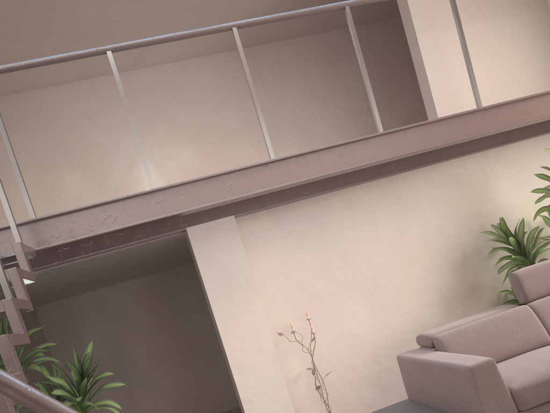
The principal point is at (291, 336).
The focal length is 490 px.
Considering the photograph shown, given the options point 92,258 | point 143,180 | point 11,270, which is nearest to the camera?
point 11,270

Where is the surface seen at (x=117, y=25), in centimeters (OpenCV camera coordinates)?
(-170, -304, 475)

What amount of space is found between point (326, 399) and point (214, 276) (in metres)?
1.41

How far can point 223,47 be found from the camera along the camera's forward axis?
226 inches

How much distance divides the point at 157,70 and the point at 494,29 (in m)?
3.67

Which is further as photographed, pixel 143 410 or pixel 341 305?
pixel 143 410

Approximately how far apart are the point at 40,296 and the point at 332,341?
10.5 feet

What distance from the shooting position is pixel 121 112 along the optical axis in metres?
5.62

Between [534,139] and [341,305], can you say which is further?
[534,139]

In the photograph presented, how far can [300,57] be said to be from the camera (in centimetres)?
605

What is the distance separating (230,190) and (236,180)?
0.26ft

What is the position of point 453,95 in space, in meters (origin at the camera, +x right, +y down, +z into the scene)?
(1.54, -2.29, 4.64)

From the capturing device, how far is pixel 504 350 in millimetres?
3460

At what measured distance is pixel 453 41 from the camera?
15.2 feet

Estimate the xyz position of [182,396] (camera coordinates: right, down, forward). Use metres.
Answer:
(-1.44, 0.78, 6.45)

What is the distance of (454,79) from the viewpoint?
15.2ft

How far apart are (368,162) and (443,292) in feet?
5.12

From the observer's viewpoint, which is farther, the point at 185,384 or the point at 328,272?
the point at 185,384

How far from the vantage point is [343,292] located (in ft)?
14.3

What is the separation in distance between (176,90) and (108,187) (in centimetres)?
142

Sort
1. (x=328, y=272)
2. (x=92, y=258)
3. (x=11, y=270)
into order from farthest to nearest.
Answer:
1. (x=328, y=272)
2. (x=92, y=258)
3. (x=11, y=270)

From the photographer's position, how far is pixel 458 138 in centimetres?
379

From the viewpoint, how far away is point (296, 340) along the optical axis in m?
4.11
